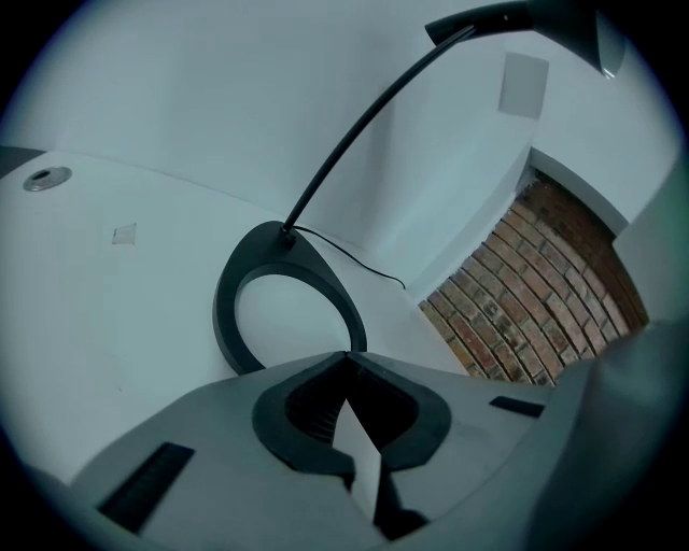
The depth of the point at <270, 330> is 0.11 m.
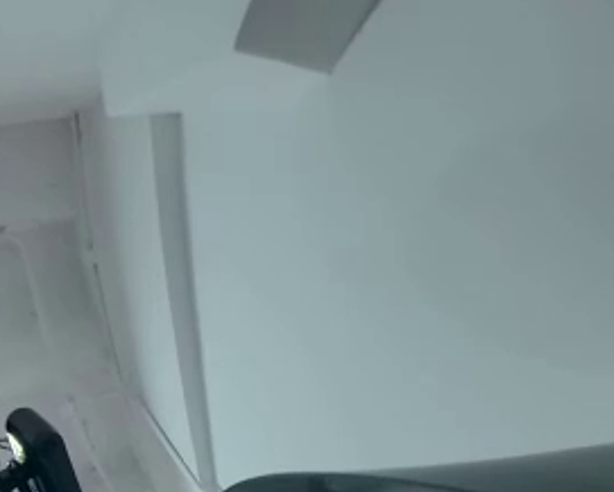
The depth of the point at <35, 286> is 1.34 m.
